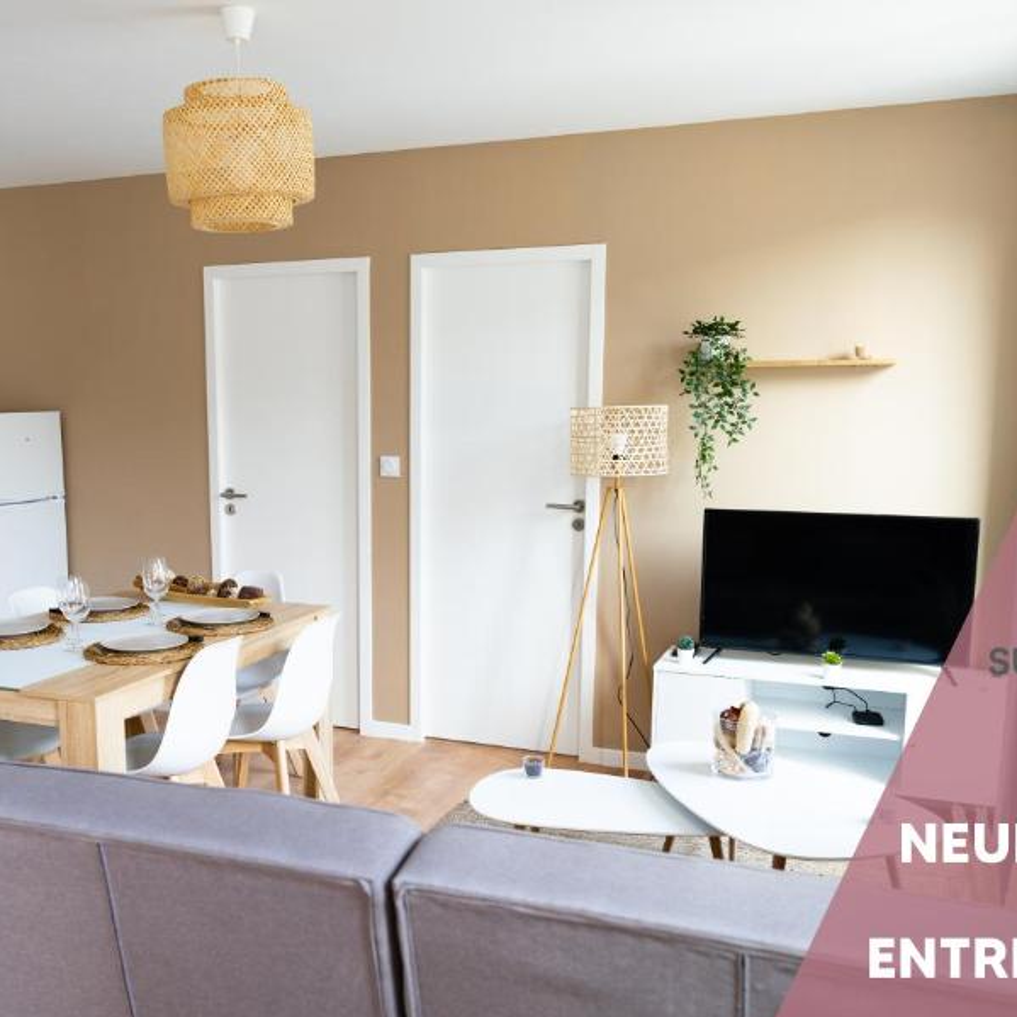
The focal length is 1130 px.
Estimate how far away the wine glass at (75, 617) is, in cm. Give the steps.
Endpoints: (73, 575), (73, 650)
Actual size ≈ 23.4 cm
Apparent size = 650 - 575 = 75 px
Distance from the camera = focal length * actual size / apparent size = 1130 * 23.4 / 75 = 352.6 cm
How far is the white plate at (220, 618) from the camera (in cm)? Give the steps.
Endpoints: (170, 623), (269, 615)
Actual size ≈ 32.5 cm
Apparent size = sqrt((269 - 170)^2 + (623 - 615)^2) = 99 px
Distance from the camera = focal length * actual size / apparent size = 1130 * 32.5 / 99 = 371.0 cm
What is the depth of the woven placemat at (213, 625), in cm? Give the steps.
Endpoints: (166, 627), (271, 617)
Actual size ≈ 33.7 cm
Apparent size = sqrt((271 - 166)^2 + (627 - 617)^2) = 105 px
Distance from the camera = focal length * actual size / apparent size = 1130 * 33.7 / 105 = 362.7 cm
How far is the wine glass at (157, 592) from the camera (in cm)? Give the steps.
Endpoints: (166, 559), (152, 621)
Actual size ≈ 20.9 cm
Apparent size = sqrt((166 - 152)^2 + (621 - 559)^2) = 64 px
Distance from the camera = focal length * actual size / apparent size = 1130 * 20.9 / 64 = 369.0 cm
